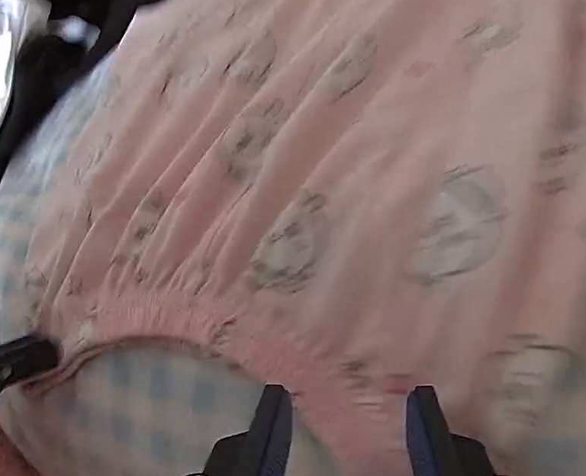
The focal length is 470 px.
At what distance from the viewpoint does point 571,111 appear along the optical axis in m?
0.162

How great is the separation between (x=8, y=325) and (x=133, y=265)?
0.424 ft

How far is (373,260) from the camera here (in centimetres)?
17.2

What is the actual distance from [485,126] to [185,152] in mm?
164

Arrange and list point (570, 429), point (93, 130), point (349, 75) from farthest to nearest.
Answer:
point (93, 130)
point (349, 75)
point (570, 429)

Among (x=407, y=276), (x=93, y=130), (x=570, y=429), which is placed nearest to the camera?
(x=570, y=429)

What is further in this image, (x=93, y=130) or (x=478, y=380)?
(x=93, y=130)

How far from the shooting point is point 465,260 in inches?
6.03

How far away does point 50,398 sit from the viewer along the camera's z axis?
24.1 cm

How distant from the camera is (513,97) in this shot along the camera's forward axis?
6.92 inches

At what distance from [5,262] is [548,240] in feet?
1.159

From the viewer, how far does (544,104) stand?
16.6cm

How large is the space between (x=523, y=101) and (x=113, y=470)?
10.03 inches

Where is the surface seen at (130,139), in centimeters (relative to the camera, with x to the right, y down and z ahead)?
(-11.0, -6.7, 30.2)

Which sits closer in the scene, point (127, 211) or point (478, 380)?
point (478, 380)

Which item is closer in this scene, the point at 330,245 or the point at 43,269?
the point at 330,245

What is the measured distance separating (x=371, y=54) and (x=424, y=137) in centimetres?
6.8

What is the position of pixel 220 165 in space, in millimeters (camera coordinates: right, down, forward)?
(-38, -37, 240)

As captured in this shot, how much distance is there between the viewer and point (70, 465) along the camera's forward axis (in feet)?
0.743

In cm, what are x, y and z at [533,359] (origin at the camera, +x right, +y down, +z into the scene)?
(7.5, 3.7, 13.0)

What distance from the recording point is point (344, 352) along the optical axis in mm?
165

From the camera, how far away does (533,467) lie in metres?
0.119

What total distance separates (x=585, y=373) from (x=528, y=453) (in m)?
0.032
